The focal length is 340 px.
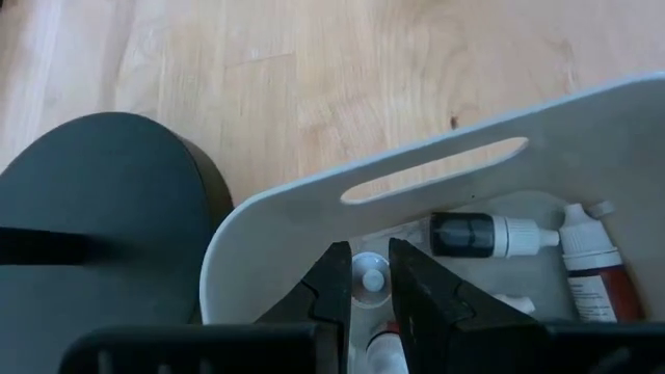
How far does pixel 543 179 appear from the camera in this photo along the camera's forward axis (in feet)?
0.42

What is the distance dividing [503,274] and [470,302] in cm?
8.7

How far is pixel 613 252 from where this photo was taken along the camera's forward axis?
12.3cm

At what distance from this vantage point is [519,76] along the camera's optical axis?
163mm

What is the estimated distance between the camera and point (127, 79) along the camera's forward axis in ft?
0.73

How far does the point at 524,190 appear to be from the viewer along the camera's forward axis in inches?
5.56

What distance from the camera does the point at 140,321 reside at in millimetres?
150

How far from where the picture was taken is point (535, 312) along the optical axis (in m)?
0.13

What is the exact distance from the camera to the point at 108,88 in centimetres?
22.6

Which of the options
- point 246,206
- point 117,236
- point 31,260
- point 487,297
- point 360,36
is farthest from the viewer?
point 360,36

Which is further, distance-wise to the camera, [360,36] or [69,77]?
[69,77]

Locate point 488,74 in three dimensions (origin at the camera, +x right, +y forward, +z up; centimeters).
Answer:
(7.6, 16.7, 5.8)

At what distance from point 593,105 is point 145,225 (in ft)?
0.58

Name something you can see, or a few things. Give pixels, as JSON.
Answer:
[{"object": "small bottle", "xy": [366, 281]}, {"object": "grey tray", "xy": [311, 212]}]

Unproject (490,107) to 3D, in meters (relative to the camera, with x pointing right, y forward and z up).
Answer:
(0.075, 0.162, 0.041)

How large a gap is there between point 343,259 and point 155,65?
205 millimetres

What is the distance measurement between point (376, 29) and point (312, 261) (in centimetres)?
13.3

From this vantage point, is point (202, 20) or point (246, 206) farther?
point (202, 20)
